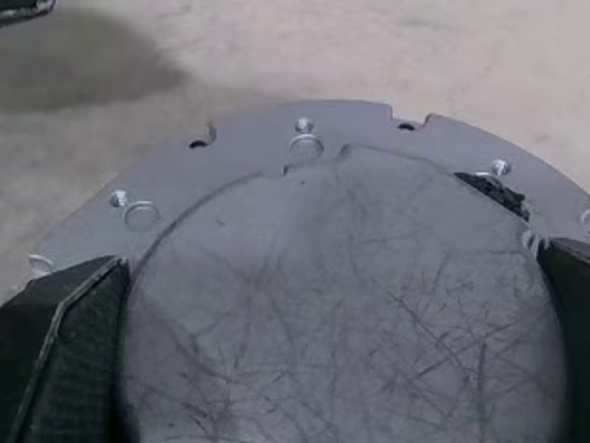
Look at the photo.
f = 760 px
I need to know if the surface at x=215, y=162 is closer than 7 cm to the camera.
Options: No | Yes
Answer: No
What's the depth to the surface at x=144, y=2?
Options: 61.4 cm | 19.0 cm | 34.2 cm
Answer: 19.0 cm
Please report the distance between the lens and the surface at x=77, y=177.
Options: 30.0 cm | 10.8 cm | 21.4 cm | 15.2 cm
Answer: 15.2 cm
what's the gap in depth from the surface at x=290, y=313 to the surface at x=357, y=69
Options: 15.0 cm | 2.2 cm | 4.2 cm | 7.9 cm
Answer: 7.9 cm
